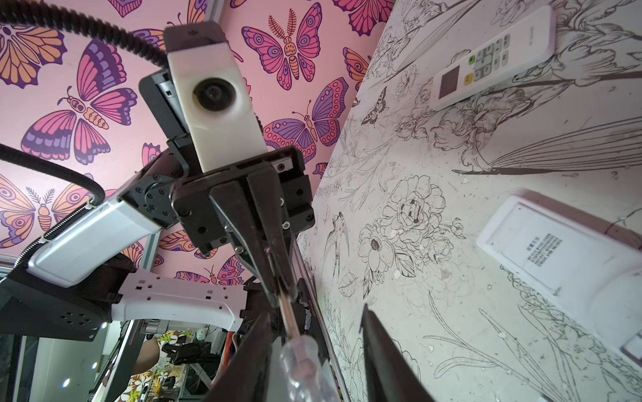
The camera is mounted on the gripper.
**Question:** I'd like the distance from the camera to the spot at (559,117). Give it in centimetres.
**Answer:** approximately 20.4 centimetres

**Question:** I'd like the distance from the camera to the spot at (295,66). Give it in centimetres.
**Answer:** approximately 61.7 centimetres

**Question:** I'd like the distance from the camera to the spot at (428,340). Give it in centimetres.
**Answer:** approximately 25.0 centimetres

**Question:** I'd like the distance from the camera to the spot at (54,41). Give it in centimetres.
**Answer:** approximately 48.8 centimetres

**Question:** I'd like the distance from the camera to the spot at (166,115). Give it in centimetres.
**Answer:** approximately 20.7 centimetres

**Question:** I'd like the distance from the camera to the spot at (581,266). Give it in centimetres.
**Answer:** approximately 15.8 centimetres

